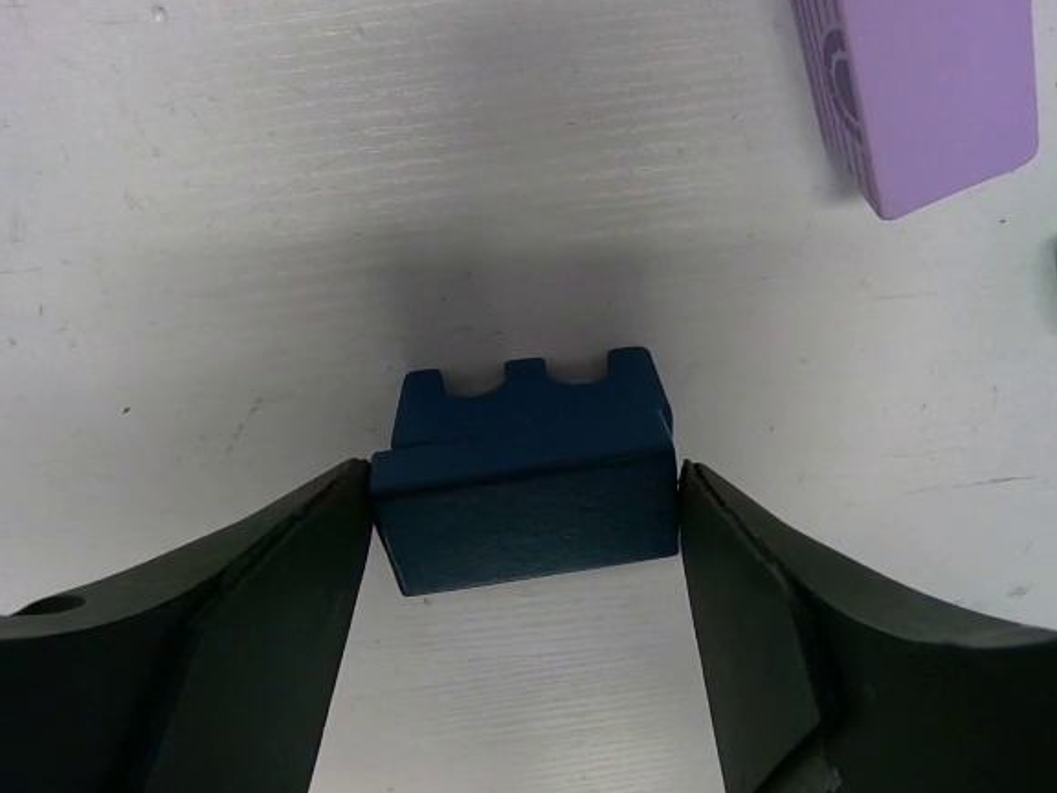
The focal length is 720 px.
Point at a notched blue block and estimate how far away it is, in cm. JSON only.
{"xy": [542, 476], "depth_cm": 13.7}
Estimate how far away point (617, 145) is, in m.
0.147
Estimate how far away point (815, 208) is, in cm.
15.8
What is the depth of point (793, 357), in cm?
17.8
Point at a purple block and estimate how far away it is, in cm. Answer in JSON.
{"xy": [916, 35], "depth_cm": 11.8}
